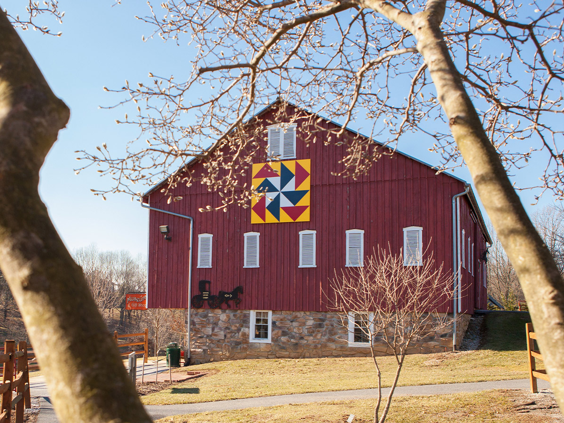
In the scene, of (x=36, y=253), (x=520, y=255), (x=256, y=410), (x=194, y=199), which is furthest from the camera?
(x=194, y=199)

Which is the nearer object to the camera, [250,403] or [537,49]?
[537,49]

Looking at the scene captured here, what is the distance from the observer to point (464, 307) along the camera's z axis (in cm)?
1860

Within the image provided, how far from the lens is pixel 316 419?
26.4 ft

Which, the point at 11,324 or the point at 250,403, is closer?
the point at 250,403

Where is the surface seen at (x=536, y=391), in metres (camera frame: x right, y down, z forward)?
(4.15, 2.93, 8.83)

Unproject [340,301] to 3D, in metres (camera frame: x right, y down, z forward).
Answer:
(1.89, 2.91, 17.68)

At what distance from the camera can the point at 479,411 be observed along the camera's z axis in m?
7.93

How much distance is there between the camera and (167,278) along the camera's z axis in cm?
2045

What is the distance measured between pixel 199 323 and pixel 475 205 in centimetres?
1148

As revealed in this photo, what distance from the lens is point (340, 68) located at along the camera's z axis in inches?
273

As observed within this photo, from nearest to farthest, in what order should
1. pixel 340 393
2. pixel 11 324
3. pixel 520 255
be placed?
pixel 520 255 → pixel 340 393 → pixel 11 324

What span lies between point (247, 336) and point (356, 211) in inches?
231

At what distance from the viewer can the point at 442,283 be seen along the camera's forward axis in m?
14.2

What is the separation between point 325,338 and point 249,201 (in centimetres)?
557

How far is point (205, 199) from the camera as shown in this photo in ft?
65.8

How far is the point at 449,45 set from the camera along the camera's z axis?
687 cm

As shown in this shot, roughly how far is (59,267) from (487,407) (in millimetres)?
7897

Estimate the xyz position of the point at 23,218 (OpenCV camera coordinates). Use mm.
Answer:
(-859, 24, 1811)

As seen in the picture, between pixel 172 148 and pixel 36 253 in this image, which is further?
pixel 172 148

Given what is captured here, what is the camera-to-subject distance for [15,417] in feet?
28.5

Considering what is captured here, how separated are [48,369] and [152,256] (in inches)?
776

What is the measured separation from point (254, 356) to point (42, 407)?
9.10 metres
